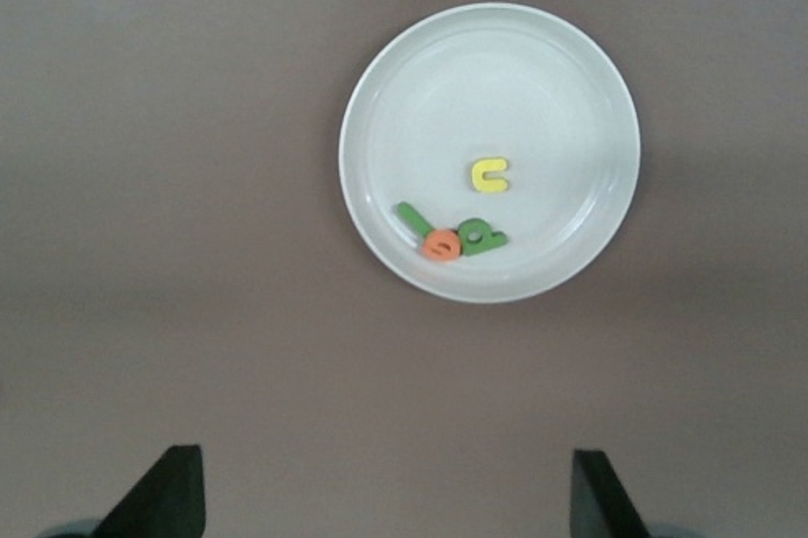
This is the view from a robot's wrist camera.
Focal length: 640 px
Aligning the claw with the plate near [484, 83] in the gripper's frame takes 0.046 m to the right and 0.129 m up.
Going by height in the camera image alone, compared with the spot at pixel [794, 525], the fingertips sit higher.
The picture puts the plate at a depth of 0.426 m.
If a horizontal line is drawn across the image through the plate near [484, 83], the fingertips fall below it.
